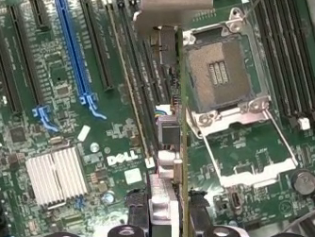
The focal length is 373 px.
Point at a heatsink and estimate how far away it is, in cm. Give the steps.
Pixel: (56, 175)
Opposite edges: (32, 183), (81, 169)
Apparent size = √((81 - 32)² + (183 - 169)²) = 51 px
Real size ≈ 4.3 cm
Depth = focal length · real size / apparent size = 373 · 4.3 / 51 = 31.4 cm
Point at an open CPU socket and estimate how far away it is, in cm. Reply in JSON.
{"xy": [220, 64], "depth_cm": 32.3}
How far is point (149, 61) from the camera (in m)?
0.320
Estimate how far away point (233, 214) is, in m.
0.327
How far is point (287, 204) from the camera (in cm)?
33.1
